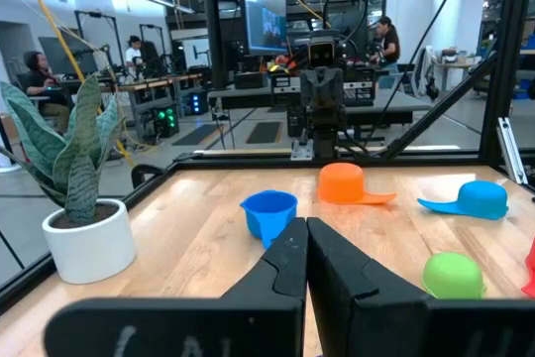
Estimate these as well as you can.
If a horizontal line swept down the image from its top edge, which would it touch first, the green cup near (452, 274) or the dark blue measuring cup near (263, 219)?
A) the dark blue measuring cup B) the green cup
A
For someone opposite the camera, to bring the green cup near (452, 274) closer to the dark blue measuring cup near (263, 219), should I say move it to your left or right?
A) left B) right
B
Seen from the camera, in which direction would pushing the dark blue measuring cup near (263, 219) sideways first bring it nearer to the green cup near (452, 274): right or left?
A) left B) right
B
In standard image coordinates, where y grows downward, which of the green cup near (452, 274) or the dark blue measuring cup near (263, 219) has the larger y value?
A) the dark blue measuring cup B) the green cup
B
